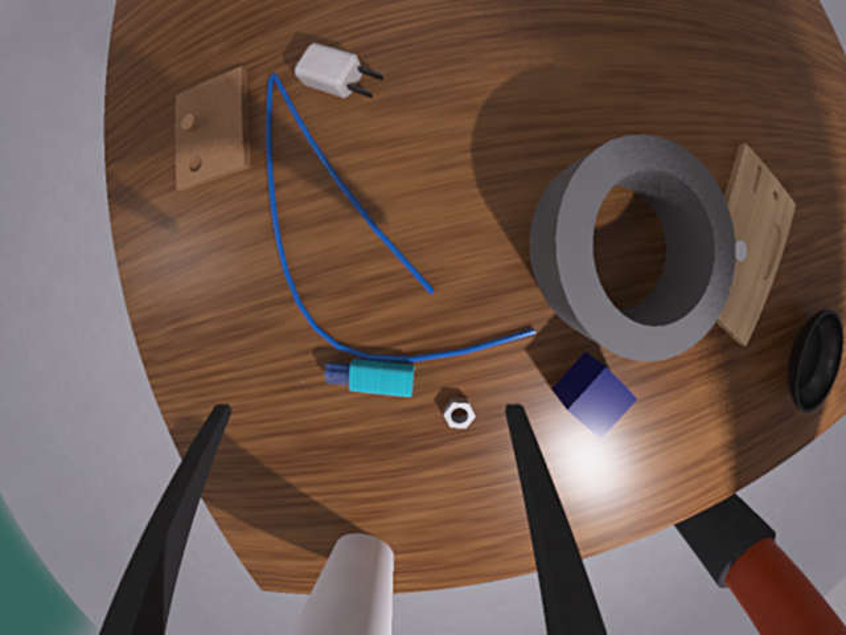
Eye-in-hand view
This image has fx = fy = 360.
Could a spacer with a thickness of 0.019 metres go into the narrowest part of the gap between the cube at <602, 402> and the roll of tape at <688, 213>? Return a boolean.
false

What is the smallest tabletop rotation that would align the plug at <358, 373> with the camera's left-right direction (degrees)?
approx. 5 deg

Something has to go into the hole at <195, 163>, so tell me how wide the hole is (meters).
approx. 0.011 metres

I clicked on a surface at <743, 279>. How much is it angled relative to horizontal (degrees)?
approx. 0 deg

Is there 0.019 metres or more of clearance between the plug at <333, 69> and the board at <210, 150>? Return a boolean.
true

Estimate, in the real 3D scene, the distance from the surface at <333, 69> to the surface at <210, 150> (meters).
approx. 0.093 metres

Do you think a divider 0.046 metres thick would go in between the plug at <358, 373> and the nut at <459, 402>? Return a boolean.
false

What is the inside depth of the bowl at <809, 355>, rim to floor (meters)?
approx. 0.020 metres

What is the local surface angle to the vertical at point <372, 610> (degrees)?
approx. 5 deg

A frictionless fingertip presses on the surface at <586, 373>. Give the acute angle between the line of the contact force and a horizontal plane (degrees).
approx. 0 deg

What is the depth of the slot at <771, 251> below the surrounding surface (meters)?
approx. 0.004 metres

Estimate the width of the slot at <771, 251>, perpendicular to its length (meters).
approx. 0.015 metres

